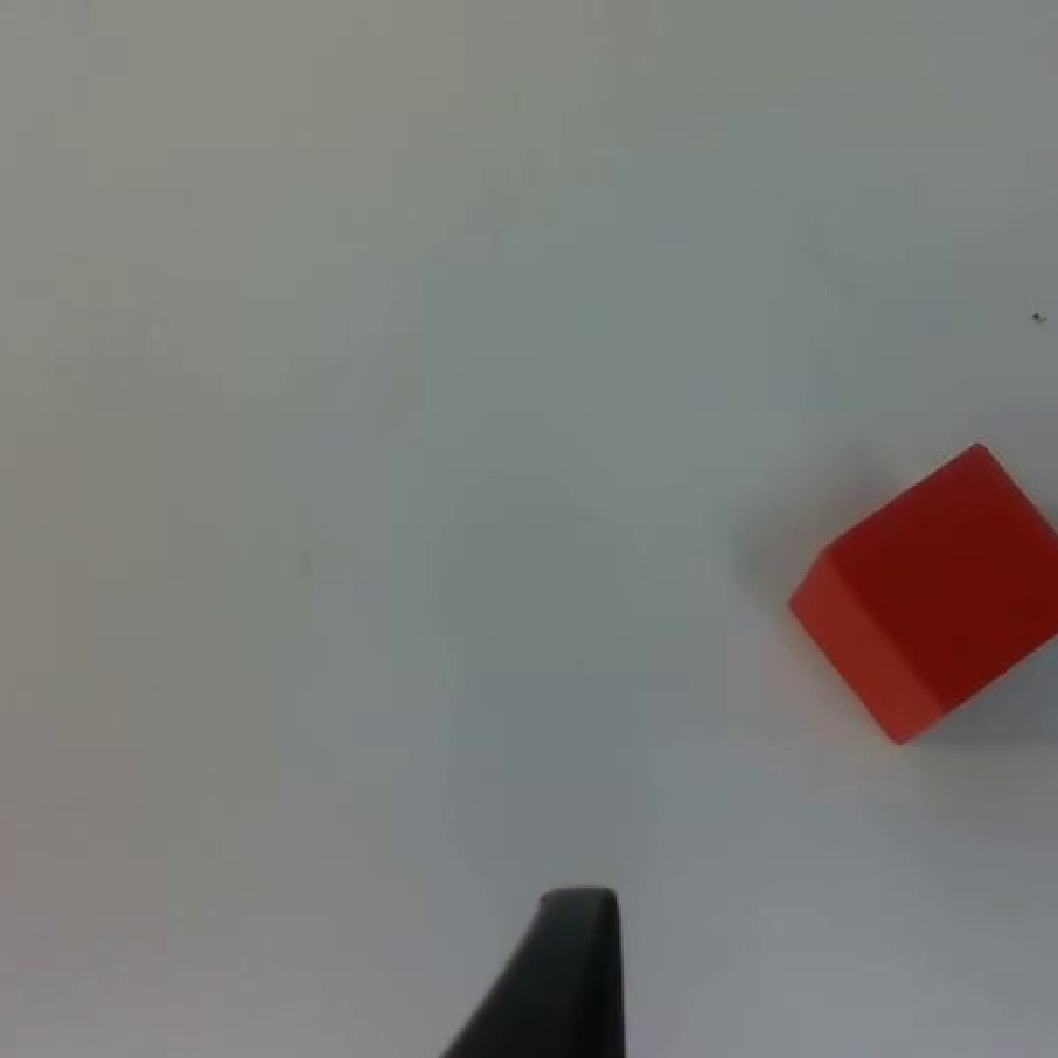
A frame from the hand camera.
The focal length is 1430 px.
i wonder if the red cube near (949,592) is wider than 4 cm
1: Yes
2: No
1

